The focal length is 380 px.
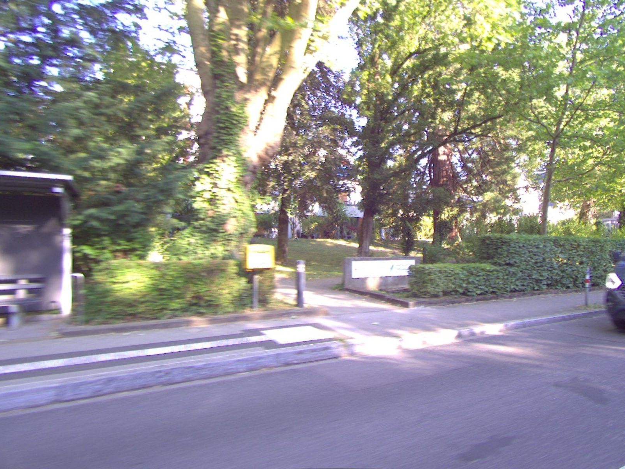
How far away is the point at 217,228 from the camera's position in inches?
340

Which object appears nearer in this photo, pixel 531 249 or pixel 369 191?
pixel 531 249

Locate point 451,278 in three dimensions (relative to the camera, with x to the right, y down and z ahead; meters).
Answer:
(3.68, 1.10, 9.93)

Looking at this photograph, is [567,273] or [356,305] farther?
[567,273]

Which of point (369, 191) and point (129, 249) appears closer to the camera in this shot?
point (129, 249)

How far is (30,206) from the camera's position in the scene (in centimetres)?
730

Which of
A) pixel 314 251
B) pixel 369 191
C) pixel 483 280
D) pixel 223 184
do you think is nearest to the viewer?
pixel 223 184

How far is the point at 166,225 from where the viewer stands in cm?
848

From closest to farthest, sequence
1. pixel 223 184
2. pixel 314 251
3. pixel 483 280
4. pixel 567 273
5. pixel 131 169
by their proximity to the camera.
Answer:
pixel 131 169 → pixel 223 184 → pixel 483 280 → pixel 567 273 → pixel 314 251

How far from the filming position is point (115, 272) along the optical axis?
6689 mm

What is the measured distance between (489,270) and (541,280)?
2.78 metres

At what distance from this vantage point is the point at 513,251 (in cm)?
1068

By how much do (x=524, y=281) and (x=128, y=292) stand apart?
10.4 metres

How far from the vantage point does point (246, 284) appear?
8.04 metres

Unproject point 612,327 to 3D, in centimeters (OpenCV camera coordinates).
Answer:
(589, 175, 714)

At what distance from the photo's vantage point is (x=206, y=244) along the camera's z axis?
8602mm

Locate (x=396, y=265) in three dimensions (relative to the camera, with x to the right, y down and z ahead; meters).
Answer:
(2.81, 0.99, 12.71)

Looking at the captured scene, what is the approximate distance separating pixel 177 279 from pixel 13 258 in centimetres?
287

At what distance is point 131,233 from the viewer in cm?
766

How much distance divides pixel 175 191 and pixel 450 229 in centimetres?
2352

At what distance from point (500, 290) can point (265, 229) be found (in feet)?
73.7

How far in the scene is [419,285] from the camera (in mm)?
9649

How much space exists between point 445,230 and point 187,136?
2232 centimetres
